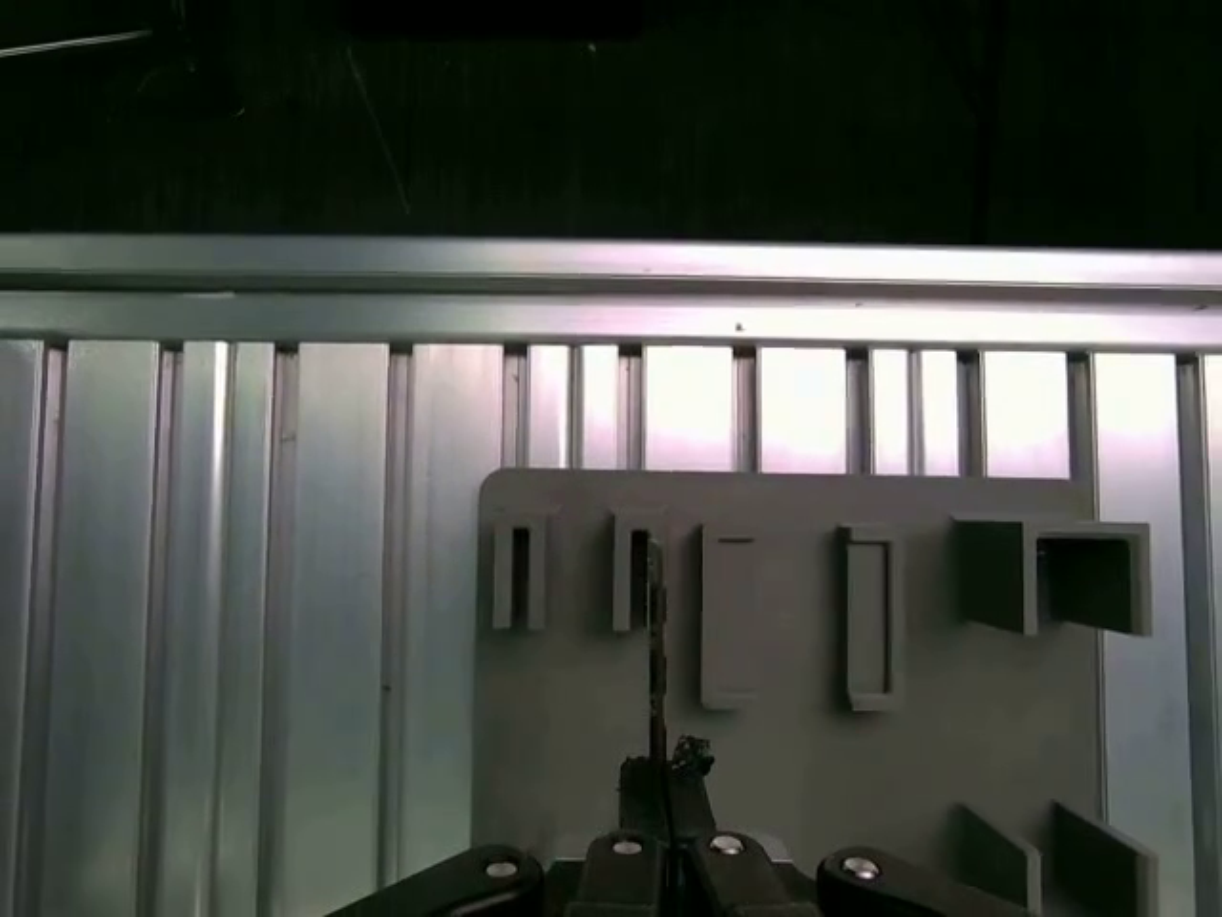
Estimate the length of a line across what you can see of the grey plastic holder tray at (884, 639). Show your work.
Actual size ≈ 20.8 cm
Opposite edges: (475, 684), (1098, 699)
Apparent size = sqrt((1098 - 475)^2 + (699 - 684)^2) = 623 px
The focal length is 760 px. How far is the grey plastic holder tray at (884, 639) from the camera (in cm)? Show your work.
Distance from the camera = focal length * actual size / apparent size = 760 * 20.8 / 623 = 25.4 cm
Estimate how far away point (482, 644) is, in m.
0.249
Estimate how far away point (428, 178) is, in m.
1.089
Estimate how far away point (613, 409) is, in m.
0.260
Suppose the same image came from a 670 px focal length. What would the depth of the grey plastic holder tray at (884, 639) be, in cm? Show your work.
Distance from the camera = focal length * actual size / apparent size = 670 * 20.8 / 623 = 22.4 cm
